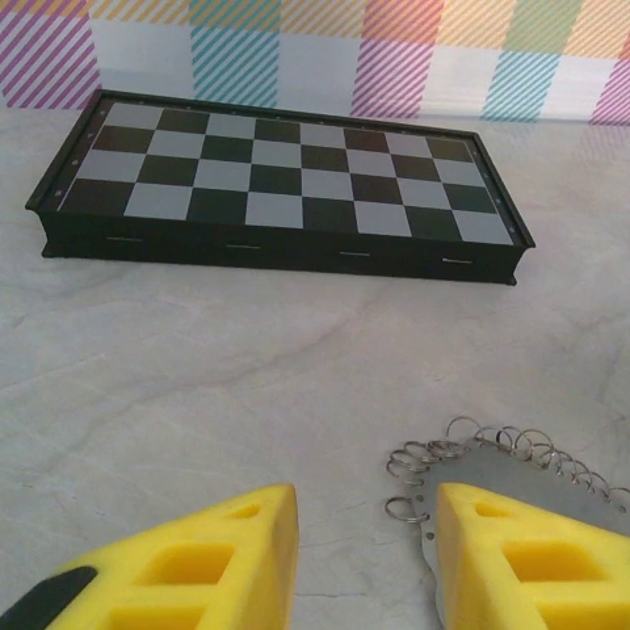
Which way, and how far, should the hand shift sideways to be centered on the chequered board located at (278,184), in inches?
2.5in left

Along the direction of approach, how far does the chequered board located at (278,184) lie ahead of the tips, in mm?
332mm

